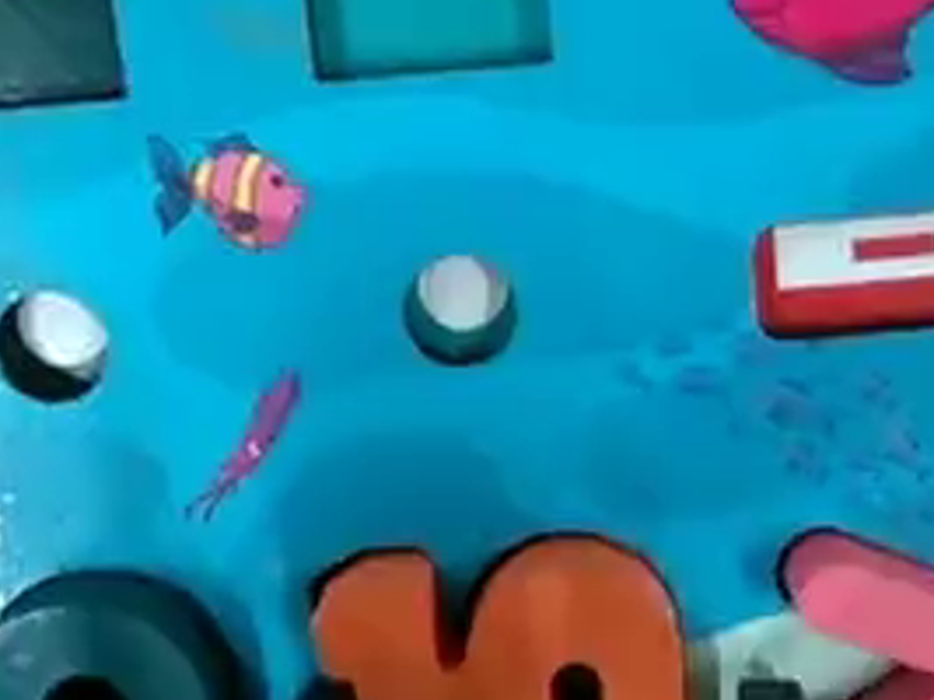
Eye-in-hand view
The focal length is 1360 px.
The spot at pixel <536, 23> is 0.0 inches above the work surface.
